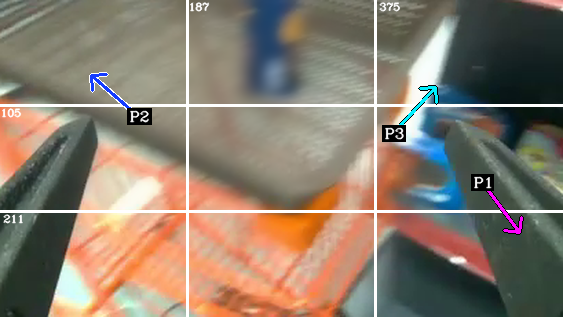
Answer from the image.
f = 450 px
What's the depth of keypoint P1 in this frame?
98 mm from the camera.
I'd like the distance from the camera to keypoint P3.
The camera is 778 mm from keypoint P3.
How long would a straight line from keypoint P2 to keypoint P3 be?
About 542 mm.
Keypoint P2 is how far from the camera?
Looks like 517 mm.
